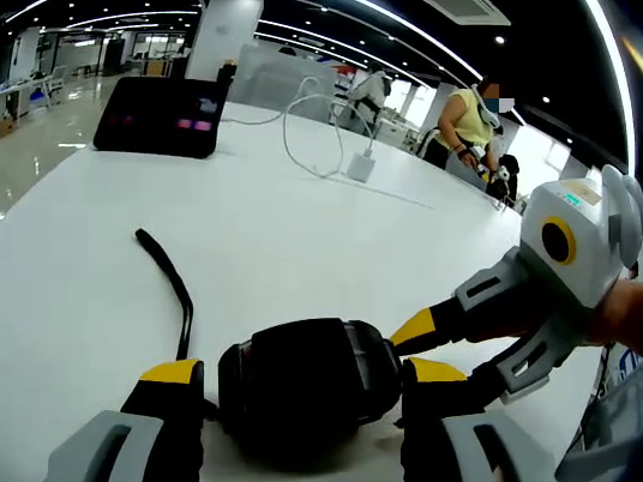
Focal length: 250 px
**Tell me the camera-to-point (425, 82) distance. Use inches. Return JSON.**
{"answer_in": 209.6}

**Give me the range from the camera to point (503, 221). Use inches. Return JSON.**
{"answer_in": 37.9}

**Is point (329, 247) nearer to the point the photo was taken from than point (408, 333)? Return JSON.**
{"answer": false}

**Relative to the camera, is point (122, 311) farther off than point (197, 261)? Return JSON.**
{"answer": false}

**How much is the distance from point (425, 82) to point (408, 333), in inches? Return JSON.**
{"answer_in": 283.5}

